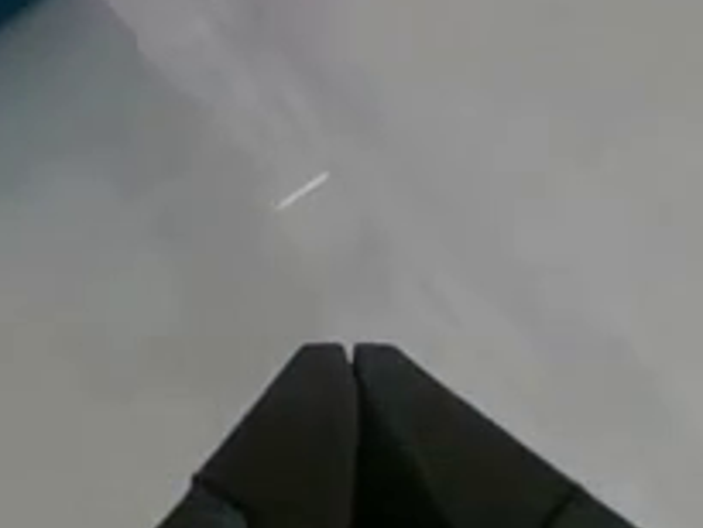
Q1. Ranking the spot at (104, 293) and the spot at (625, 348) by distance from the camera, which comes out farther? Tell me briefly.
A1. The spot at (104, 293) sits farther back.

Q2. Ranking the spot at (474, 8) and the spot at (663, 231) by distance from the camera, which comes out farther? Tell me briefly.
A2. The spot at (474, 8) sits farther back.

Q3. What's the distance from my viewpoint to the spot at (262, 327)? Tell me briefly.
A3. I'd estimate 292 mm.

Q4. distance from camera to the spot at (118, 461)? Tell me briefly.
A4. 282 mm or so.

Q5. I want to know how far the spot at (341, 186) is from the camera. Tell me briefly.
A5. Estimated at 310 mm.

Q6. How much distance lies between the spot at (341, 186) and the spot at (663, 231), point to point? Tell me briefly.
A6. It comes to 86 mm.

